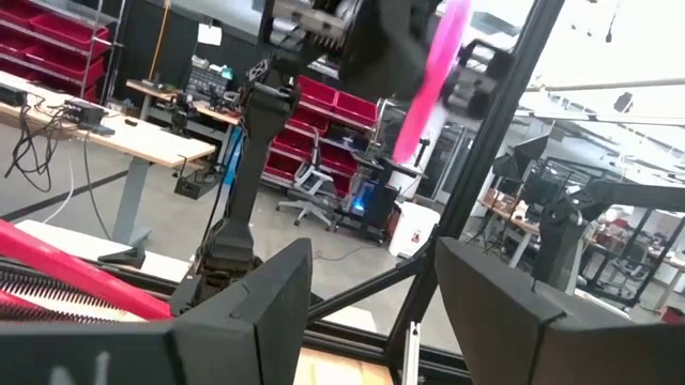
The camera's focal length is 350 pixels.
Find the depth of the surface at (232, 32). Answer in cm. About 436 centimeters
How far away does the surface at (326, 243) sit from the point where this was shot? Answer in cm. About 354 centimeters
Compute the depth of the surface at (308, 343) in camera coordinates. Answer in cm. About 64 centimeters
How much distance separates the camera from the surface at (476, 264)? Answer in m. About 0.08 meters
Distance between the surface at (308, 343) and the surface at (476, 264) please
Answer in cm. About 62 centimeters
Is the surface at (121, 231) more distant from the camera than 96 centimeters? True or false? True
